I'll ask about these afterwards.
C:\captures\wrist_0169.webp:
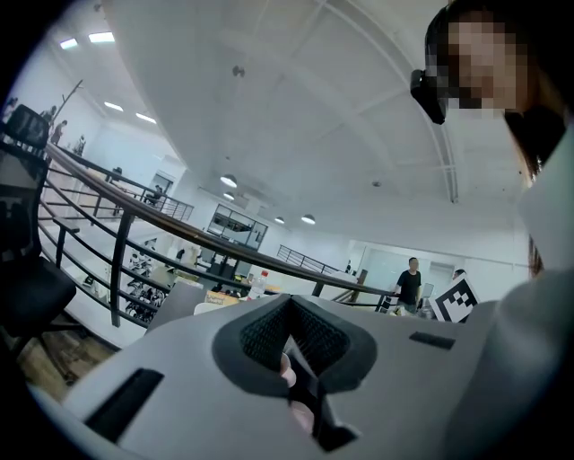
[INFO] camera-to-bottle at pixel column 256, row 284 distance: 0.61 m.
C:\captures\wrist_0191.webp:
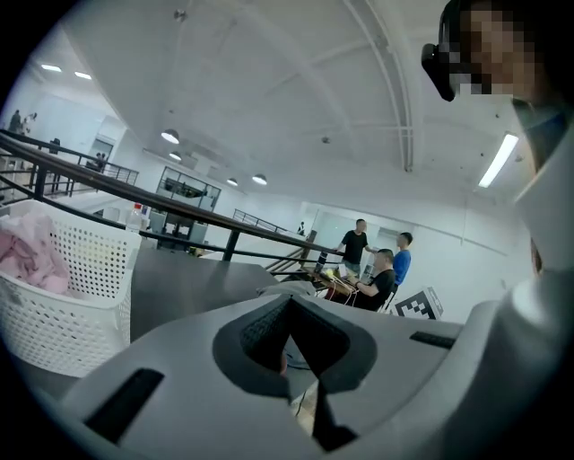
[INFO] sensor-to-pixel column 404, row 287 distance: 2.97 m.
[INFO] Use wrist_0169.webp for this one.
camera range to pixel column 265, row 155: 4.02 m.
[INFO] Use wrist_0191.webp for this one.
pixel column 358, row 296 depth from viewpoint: 1.36 m.
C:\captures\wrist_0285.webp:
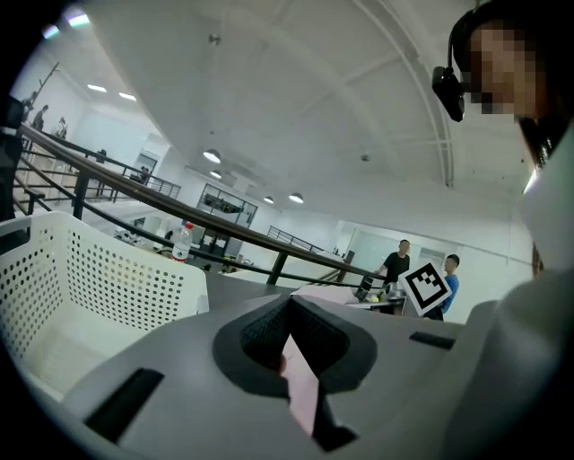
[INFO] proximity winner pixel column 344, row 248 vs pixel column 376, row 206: Pixel column 376, row 206.
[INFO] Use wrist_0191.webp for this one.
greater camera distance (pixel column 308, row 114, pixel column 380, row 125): Pixel column 308, row 114.
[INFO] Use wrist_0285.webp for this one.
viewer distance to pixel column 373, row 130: 2.25 m.
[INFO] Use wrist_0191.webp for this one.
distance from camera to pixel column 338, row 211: 5.75 m.
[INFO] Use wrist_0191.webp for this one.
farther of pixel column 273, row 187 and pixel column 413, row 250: Pixel column 273, row 187.
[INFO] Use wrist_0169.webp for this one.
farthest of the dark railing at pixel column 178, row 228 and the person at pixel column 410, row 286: The person.
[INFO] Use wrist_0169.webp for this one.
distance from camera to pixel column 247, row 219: 7.14 m.
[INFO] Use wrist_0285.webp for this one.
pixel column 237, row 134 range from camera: 3.77 m.
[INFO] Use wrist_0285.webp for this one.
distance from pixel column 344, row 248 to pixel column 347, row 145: 3.87 m.
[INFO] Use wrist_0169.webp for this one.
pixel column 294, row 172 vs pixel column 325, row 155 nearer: Pixel column 325, row 155.
